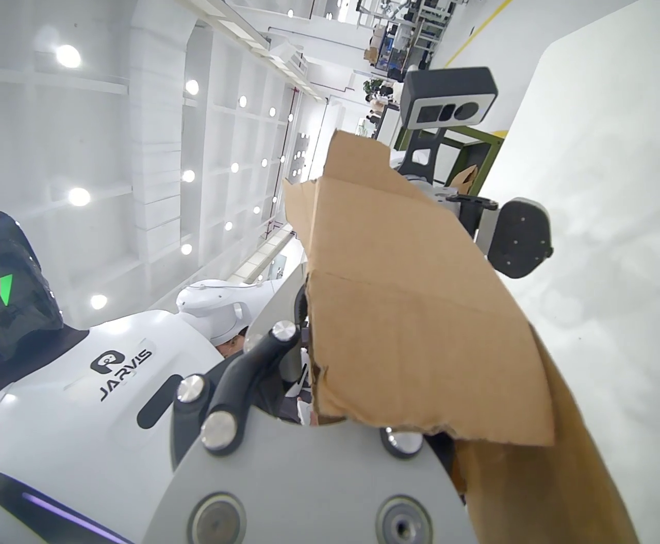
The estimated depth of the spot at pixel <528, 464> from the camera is 0.06 meters.
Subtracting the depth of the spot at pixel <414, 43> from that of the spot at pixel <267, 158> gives 2.44 meters.
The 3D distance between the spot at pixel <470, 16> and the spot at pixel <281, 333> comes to 4.47 meters.
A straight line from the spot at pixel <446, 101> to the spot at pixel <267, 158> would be 7.26 meters long.
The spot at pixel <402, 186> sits 0.12 meters from the camera.
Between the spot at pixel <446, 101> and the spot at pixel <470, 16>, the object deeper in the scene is the spot at pixel <470, 16>.
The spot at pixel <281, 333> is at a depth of 0.08 meters.
